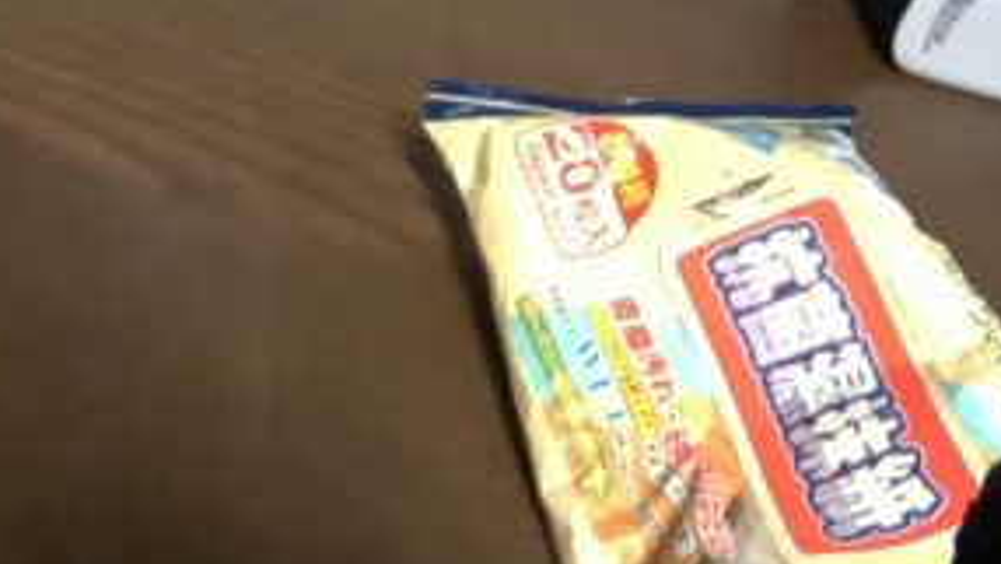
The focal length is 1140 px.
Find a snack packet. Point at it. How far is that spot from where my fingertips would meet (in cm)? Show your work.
Where the fingertips would meet: at (400, 523), depth ≈ 9.5 cm
Snack packet: at (778, 397), depth ≈ 26.6 cm
Ahead = object depth − fingertip depth = 26.6 − 9.5 = 17.1 cm
Right of the fingertips ≈ 8.7 cm
Down from the fingertips ≈ 3.1 cm
Total distance = √(ahead² + right² + down²) = √(17.1² + 8.7² + 3.1²) = 19.4 cm
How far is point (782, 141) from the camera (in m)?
0.297
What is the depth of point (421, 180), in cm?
35.0
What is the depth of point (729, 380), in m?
0.272
